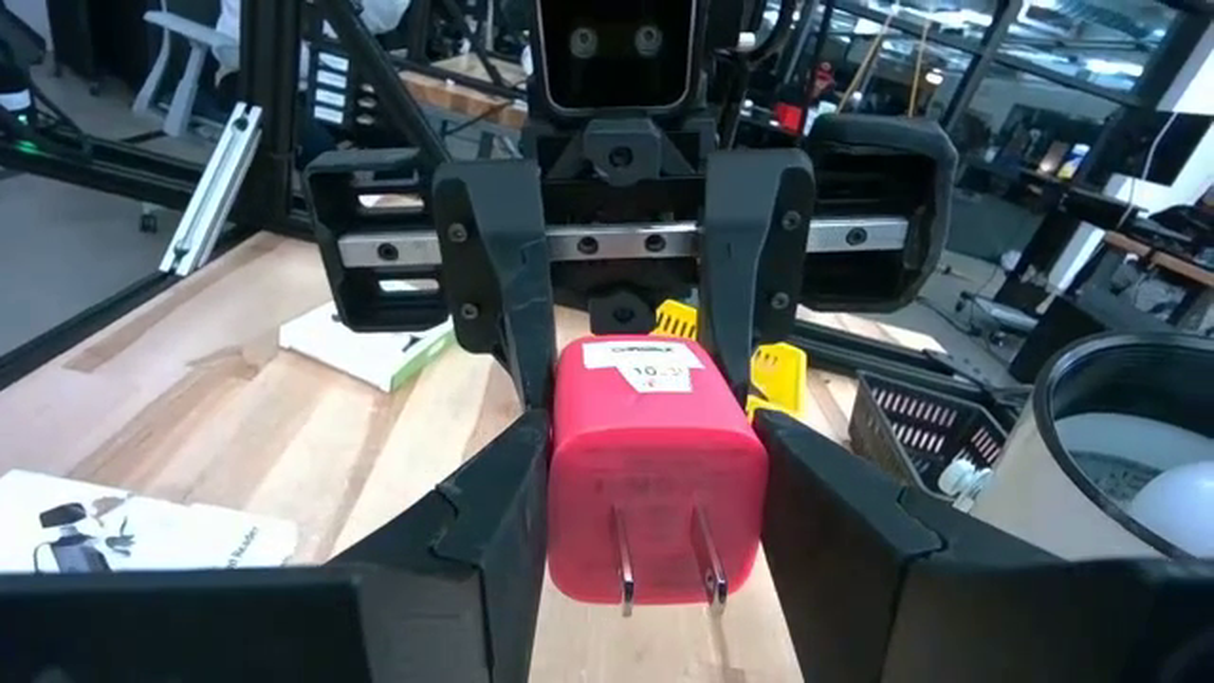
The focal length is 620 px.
To grasp the red plug adapter, what opening width is needed?
A) 0.066 m B) 0.032 m C) 0.046 m
B

How long is it, the red plug adapter?
A) 0.046 m B) 0.023 m C) 0.182 m D) 0.092 m
A

depth from camera for the red plug adapter
A) 0.801 m B) 0.185 m C) 0.385 m D) 0.089 m
D

